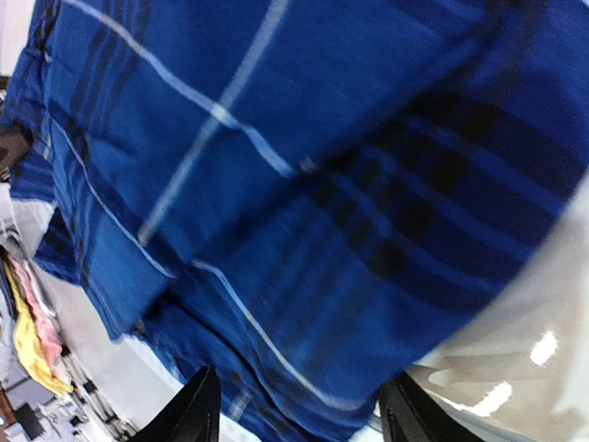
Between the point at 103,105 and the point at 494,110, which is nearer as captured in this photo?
the point at 494,110

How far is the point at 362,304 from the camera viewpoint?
6.5 cm

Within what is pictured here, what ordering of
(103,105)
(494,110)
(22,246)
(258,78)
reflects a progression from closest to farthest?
(494,110)
(258,78)
(103,105)
(22,246)

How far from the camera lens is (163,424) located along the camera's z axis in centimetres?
5.8

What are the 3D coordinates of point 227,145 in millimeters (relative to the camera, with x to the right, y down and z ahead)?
(-17, -18, 74)

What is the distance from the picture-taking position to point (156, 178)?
8.4 cm

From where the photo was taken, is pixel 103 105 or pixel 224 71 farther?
pixel 103 105

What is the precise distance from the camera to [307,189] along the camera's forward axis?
7.3 centimetres

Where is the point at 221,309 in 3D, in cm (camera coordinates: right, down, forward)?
(-2.7, 3.2, 10.8)

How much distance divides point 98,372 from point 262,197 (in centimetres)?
48.9

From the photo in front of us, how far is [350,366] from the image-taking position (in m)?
0.07

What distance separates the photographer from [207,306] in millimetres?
111

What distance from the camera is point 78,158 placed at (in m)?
0.10

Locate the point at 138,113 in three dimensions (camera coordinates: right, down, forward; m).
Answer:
(-0.046, -0.031, 0.081)

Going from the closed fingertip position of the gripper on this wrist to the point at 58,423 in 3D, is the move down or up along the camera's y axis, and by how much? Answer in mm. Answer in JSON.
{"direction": "down", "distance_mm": 1702}

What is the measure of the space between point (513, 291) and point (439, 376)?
37 millimetres

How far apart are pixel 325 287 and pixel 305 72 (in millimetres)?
48

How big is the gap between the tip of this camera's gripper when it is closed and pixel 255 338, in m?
0.02

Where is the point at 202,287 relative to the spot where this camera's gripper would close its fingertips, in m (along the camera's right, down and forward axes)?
(-0.035, -0.028, 0.016)

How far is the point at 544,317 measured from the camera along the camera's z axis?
0.06 m

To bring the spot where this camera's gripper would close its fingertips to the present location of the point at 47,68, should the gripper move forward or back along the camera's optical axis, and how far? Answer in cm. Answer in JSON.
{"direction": "forward", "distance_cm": 3.4}

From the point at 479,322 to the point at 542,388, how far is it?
0.03 metres

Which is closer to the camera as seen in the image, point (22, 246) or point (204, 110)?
point (204, 110)

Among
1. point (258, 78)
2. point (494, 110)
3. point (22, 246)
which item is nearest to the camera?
point (494, 110)

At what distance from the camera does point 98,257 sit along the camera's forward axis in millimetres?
101

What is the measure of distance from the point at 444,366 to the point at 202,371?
73 millimetres

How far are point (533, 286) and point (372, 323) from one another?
4.2cm
